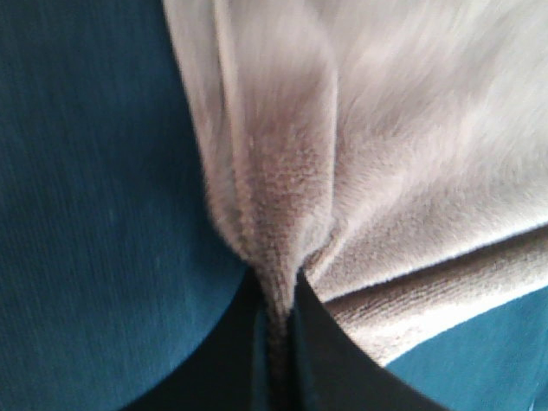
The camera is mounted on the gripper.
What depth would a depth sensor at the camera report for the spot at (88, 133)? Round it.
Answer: 11 cm
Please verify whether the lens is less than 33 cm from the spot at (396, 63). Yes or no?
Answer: Yes
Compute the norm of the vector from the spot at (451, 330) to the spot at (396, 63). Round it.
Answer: 13 cm
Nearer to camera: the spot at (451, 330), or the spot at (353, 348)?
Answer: The spot at (353, 348)
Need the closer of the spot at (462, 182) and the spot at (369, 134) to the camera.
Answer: The spot at (369, 134)
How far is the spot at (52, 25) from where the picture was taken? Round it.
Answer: 10 cm
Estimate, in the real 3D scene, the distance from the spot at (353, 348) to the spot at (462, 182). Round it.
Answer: 11 cm
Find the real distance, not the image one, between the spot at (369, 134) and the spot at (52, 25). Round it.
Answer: 10 cm
